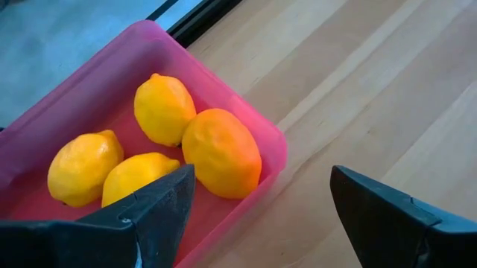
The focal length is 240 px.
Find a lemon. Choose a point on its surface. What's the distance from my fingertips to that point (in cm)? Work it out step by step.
Where the fingertips would meet: at (263, 178), depth: about 11.0 cm
Lemon: at (144, 167), depth: about 18.6 cm
Forward = object depth - fingertip depth = 18.6 - 11.0 = 7.6 cm
Right of the fingertips: about -8.4 cm
Down from the fingertips: about 0.5 cm
Total distance = sqrt(forward^2 + right^2 + down^2) = sqrt(7.6^2 + (-8.4)^2 + 0.5^2) = 11.3 cm
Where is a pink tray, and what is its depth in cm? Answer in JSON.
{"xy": [86, 106], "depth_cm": 23.4}
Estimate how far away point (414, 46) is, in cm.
22.5
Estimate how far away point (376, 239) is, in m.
0.07
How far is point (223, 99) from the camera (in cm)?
19.7
